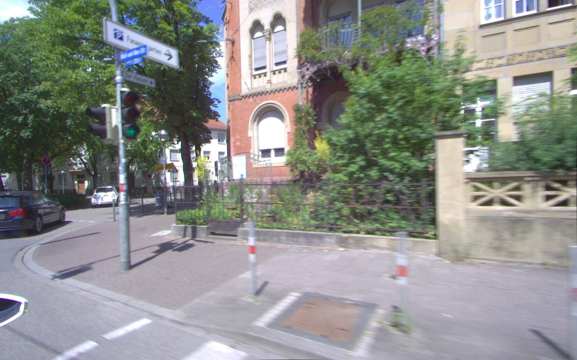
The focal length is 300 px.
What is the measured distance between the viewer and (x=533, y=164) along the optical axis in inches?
178

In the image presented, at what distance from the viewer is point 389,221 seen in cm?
596

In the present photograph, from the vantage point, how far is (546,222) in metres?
4.40

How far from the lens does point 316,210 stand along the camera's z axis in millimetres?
6756

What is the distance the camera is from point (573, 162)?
415 centimetres

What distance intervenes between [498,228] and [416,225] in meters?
1.26

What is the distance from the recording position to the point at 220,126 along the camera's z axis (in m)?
50.6

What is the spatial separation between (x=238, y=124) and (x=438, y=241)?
35.5 feet

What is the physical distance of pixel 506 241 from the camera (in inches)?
181

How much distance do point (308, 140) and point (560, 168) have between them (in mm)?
8713

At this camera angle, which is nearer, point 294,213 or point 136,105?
point 136,105

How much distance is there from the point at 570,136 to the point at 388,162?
2592 mm

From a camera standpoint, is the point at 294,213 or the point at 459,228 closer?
the point at 459,228

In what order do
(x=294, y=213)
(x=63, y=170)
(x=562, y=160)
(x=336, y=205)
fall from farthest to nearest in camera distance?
(x=63, y=170), (x=294, y=213), (x=336, y=205), (x=562, y=160)

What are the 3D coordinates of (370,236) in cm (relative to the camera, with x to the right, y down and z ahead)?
(156, 94, 562)

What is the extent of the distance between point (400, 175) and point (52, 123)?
23.1 metres

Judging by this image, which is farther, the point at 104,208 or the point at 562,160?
the point at 104,208

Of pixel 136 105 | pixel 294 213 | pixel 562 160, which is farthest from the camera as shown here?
pixel 294 213

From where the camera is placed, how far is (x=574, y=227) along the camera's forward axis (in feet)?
14.0

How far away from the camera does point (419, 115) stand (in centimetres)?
610

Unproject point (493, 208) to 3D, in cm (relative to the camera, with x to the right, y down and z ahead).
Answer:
(329, 36, 476)

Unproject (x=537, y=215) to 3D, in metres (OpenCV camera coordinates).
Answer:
(3.76, 0.44, 4.47)

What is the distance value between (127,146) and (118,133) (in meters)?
0.32
